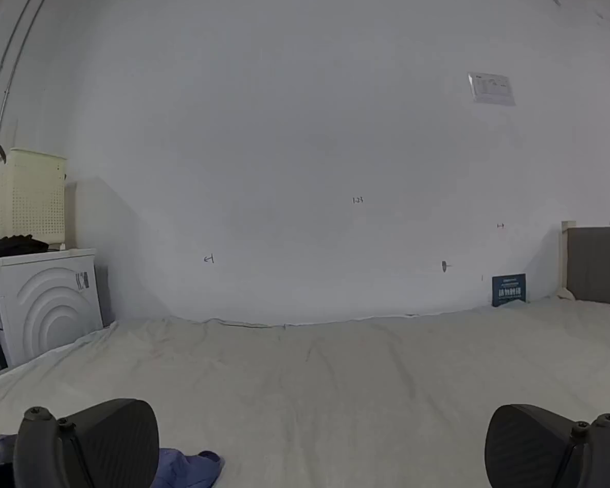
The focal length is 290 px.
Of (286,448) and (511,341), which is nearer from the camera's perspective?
(286,448)

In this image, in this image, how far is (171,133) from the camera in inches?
49.42

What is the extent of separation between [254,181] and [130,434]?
1192mm

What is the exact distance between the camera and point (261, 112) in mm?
1192

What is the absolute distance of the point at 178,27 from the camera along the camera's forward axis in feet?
4.076

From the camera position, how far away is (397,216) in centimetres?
112.4

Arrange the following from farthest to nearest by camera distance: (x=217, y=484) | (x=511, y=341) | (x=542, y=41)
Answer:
1. (x=542, y=41)
2. (x=511, y=341)
3. (x=217, y=484)

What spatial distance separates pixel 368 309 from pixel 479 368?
0.628 m

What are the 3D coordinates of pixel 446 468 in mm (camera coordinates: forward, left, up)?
(279, -183, -297)

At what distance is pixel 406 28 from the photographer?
1090 millimetres

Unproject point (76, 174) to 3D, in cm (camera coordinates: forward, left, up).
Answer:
(135.5, 133.2, 42.1)

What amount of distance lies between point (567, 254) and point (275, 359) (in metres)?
1.253

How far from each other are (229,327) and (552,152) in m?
1.624

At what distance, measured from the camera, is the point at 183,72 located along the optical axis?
1.241 meters

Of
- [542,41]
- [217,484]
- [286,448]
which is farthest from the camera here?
[542,41]

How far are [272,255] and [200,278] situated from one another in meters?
0.347

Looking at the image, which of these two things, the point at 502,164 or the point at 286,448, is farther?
the point at 502,164

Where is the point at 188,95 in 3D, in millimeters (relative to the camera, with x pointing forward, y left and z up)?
(1239, 568, 718)

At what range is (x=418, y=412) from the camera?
0.420 m

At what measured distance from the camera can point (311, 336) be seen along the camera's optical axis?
90.5cm

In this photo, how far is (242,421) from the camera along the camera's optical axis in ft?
1.446

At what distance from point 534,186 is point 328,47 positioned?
112.2 centimetres

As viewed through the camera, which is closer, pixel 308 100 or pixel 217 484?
pixel 217 484
